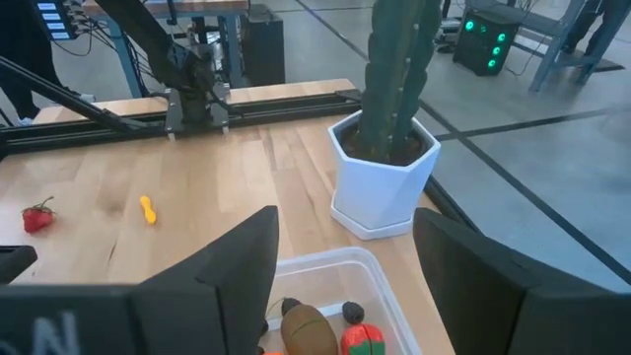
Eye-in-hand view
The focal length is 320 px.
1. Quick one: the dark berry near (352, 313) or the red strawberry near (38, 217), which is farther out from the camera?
The red strawberry is the more distant one.
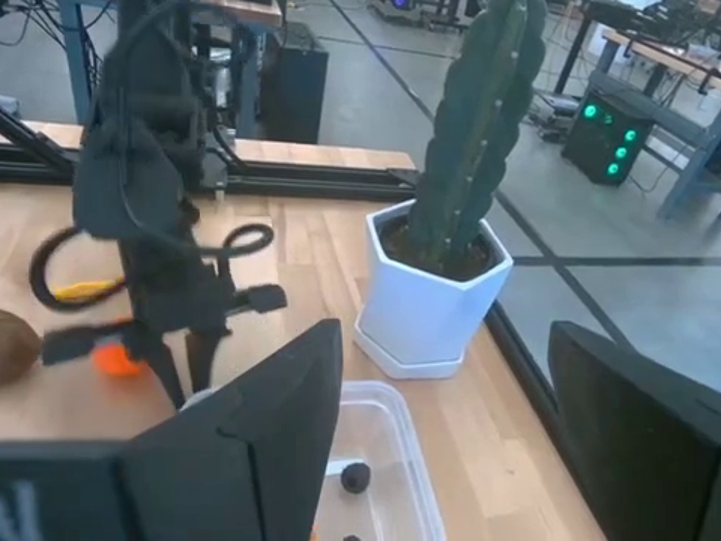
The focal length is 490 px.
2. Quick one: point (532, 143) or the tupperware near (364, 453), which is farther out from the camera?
Point (532, 143) is the more distant one.
